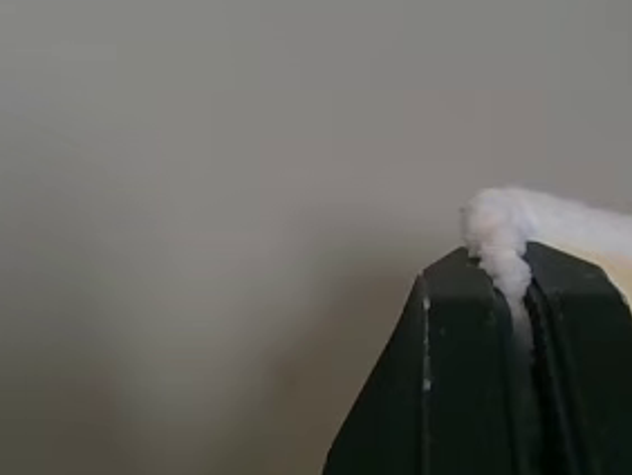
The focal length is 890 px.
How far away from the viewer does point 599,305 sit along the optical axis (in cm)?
7.6

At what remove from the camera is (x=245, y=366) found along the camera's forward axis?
136mm

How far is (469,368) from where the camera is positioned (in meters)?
0.071

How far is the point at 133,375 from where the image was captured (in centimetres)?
12.4

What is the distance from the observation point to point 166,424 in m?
0.121

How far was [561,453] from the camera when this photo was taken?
6.5 cm

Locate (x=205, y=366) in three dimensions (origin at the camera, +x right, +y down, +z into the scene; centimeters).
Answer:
(-1.6, 1.9, 13.2)

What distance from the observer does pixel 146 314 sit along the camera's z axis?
0.132 metres

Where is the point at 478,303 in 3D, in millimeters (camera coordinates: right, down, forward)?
(14, 6, 77)

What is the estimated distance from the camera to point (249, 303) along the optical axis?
0.475 ft

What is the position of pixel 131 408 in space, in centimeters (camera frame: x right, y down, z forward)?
(-2.4, 2.2, 12.0)

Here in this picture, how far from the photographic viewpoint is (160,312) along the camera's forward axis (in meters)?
0.134
